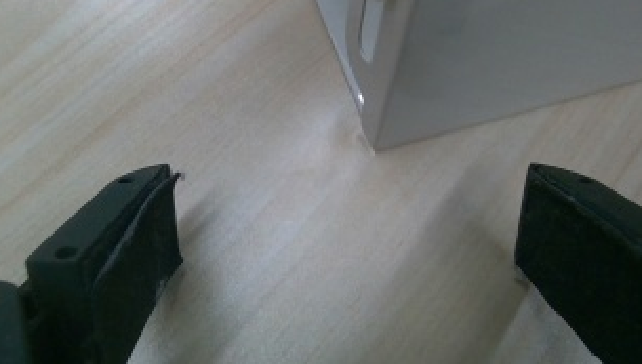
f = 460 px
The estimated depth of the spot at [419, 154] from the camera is 0.119 m.
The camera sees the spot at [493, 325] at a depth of 0.103 m.
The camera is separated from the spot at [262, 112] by 0.122 m.
